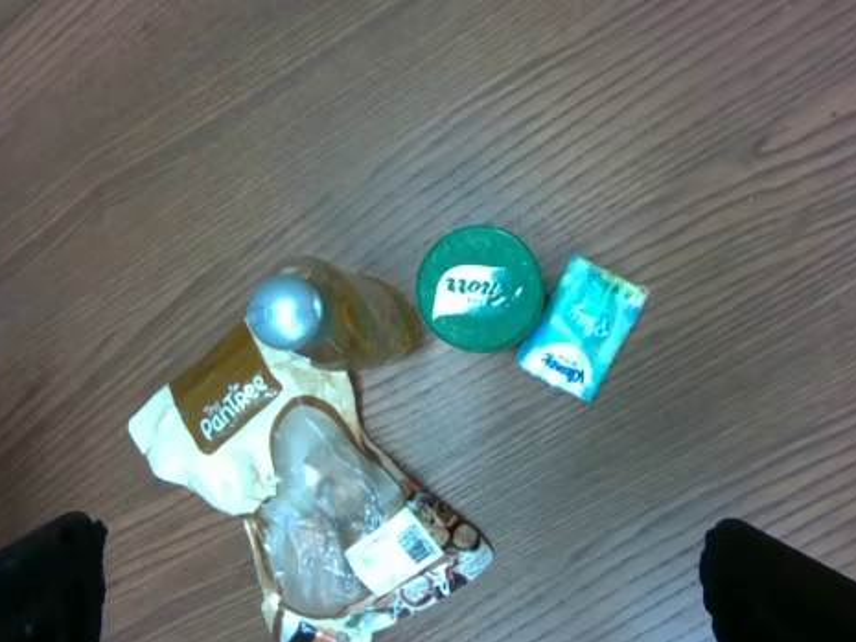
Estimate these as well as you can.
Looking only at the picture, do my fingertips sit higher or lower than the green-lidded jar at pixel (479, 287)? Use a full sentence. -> In the picture, the fingertips appear lower than the green-lidded jar at pixel (479, 287).
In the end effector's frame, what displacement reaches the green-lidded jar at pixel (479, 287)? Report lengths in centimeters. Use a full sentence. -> The fingertips will meet the green-lidded jar at pixel (479, 287) after a gripper-frame move of 2.9cm right, 3.4cm down and 20.9cm forward.
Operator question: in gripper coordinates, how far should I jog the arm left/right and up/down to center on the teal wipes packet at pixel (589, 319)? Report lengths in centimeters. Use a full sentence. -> To line the gripper up with the teal wipes packet at pixel (589, 319) in its own frame, it should move 9.9cm right and 6.9cm down.
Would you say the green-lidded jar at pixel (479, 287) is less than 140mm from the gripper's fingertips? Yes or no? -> No.
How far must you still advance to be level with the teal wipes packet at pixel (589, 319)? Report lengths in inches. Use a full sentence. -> In the pointing direction, the distance still to close between the jaws and the teal wipes packet at pixel (589, 319) is 9.8in.
